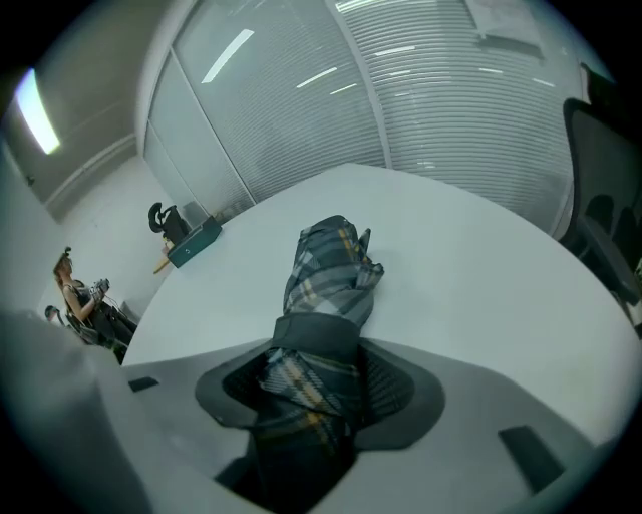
Operator: How far back from the lens is the surface at (294,121)?
(1) 130.4cm
(2) 62.2cm
Robot: 2
Operator: How far does the surface at (242,318) sit from the surface at (317,187)?
(1) 22.1cm
(2) 45.0cm
Robot: 2
Operator: How far does the surface at (317,187) lie from the point of view of this shot?
(1) 29.7cm
(2) 48.1cm
Robot: 2
Operator: Measure how far the surface at (383,284) and the surface at (263,253) are from each other.
(1) 22.2cm
(2) 48.8cm
(3) 10.1cm
Robot: 1
Operator: Estimate the camera's range to the surface at (273,209).
(1) 47.8cm
(2) 101.7cm
(3) 22.5cm
Robot: 1
Operator: How far into the scene is the surface at (383,284), counting from the camera?
(1) 33.0cm
(2) 21.3cm
(3) 13.8cm
(4) 8.9cm
Robot: 3
Operator: The surface at (284,124) and the surface at (294,121): distance?
(1) 9.2cm
(2) 6.4cm
(3) 13.3cm
(4) 19.2cm
Robot: 2
